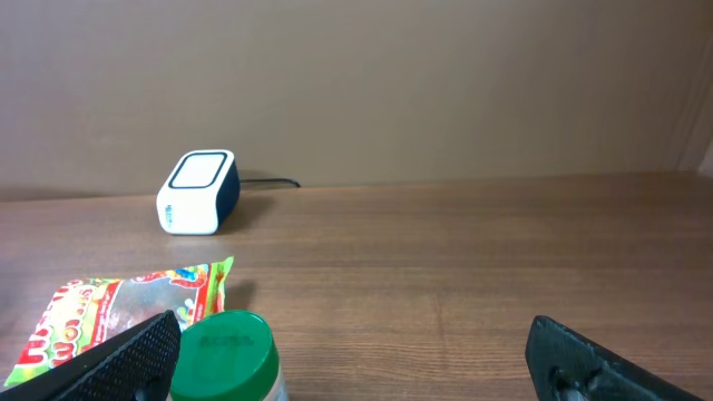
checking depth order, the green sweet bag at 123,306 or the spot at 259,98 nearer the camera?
The green sweet bag at 123,306
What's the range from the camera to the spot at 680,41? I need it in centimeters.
~51.2 cm
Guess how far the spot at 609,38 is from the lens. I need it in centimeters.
~51.3 cm
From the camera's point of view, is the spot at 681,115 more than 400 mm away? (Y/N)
Y
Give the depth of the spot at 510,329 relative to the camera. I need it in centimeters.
~32.4 cm
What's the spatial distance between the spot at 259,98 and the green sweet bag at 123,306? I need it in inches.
~14.7 in
